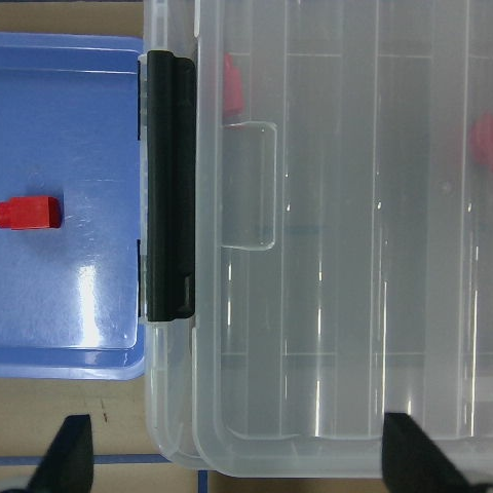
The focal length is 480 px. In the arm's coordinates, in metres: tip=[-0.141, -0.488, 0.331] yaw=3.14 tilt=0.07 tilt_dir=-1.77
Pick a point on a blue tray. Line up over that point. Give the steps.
Blue tray: at (0, 117)
Where the gripper would land: (210, 293)
Offset right in the image ~ -0.211 m
Offset up in the image ~ 0.182 m
Image right, in the arm's axes = (cos(yaw), sin(yaw)) = (cos(3.14), sin(3.14)) = (-1.000, 0.002)
Image up, in the arm's axes = (-sin(yaw), cos(yaw)) = (-0.002, -1.000)
Move = offset right * image right + offset up * image up = -0.211 * (-1.000, 0.002) + 0.182 * (-0.002, -1.000) = (0.211, -0.182) m
New position = tip + move = (-0.141, -0.488) + (0.211, -0.182) = (0.070, -0.670) m
Distance to move = sqrt(0.211**2 + (-0.182)**2) = 0.279 m
Lined up to begin with (within 0.02 m)? 0.279 >= 0.02, so no
